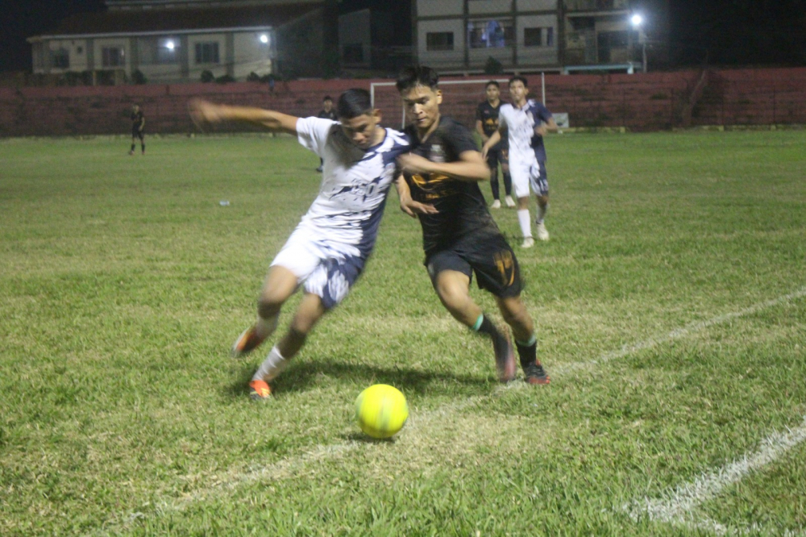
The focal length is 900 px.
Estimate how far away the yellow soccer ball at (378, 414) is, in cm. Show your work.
Edges: (381, 383), (381, 438)
True size ≈ 25.8 cm
Size in the image = 438 - 383 = 55 px
Distance from the camera = focal length · true size / size in the image = 900 · 25.8 / 55 = 422.2 cm
